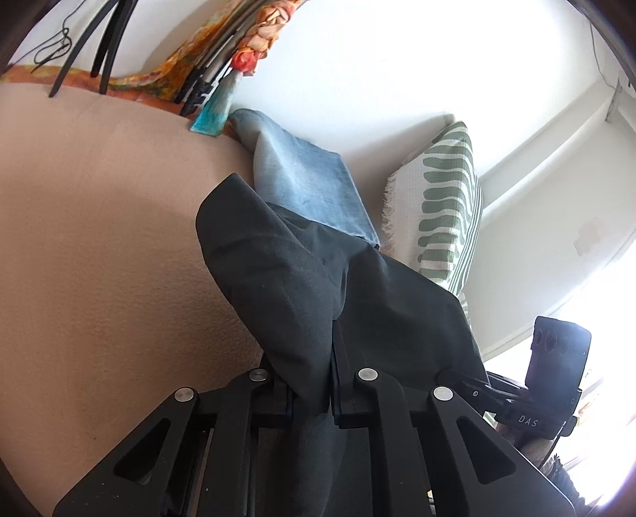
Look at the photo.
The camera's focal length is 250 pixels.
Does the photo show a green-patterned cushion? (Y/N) Y
